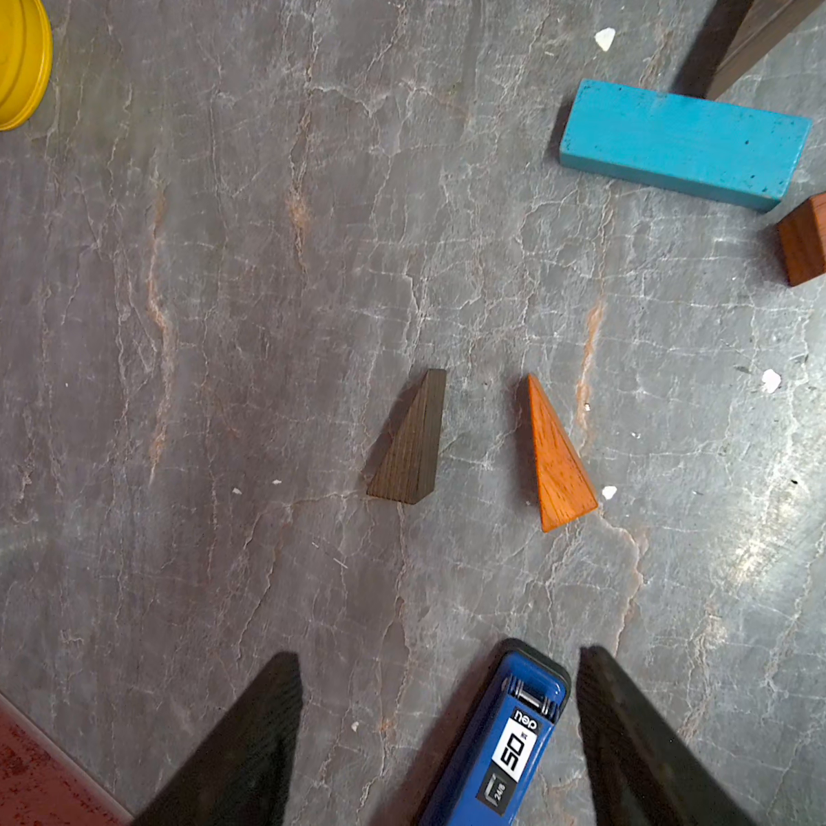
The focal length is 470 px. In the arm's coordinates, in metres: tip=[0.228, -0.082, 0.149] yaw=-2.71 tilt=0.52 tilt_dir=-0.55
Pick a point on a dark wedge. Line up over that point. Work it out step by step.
Dark wedge: at (409, 443)
Where the gripper would land: (528, 506)
Offset right in the picture ≈ -0.051 m
Offset up in the picture ≈ 0.031 m
Picture right, in the arm's axes = (cos(yaw), sin(yaw)) = (cos(-2.71), sin(-2.71)) = (-0.908, -0.418)
Picture up, in the arm's axes = (-sin(yaw), cos(yaw)) = (0.418, -0.908)
Move = offset right × picture right + offset up × picture up = -0.051 × (-0.908, -0.418) + 0.031 × (0.418, -0.908) = (0.059, -0.007) m
Goal = tip + move = (0.228, -0.082) + (0.059, -0.007) = (0.287, -0.089) m
Length of the move = √(0.059² + (-0.007)²) = 0.059 m
Lined up before moving (within 0.02 m)? 0.059 ≥ 0.02, so no
